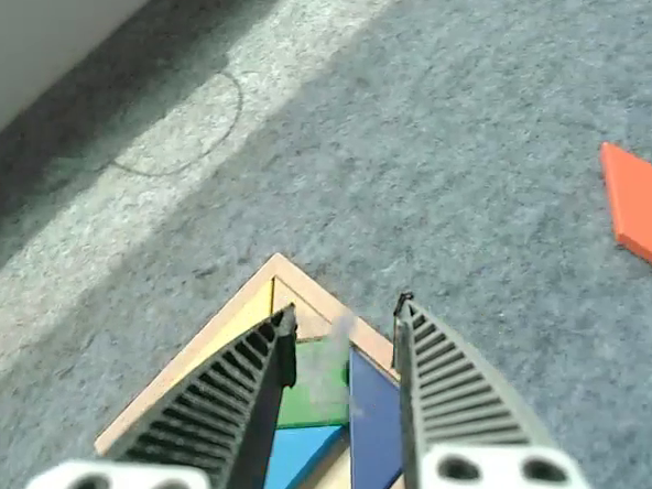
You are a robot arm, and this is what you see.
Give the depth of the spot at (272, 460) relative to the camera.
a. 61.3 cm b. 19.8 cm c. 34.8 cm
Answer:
b
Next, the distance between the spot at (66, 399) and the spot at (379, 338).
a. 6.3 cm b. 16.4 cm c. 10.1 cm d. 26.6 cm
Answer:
b
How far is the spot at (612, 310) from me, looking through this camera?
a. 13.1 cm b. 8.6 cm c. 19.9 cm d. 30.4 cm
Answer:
c
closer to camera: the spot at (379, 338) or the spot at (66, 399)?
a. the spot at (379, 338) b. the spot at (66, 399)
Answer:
a
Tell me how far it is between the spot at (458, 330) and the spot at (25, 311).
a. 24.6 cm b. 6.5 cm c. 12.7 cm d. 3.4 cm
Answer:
a
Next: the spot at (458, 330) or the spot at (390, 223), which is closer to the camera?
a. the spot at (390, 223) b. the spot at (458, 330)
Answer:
b
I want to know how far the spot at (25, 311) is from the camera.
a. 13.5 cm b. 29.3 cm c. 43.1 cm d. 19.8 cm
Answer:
b
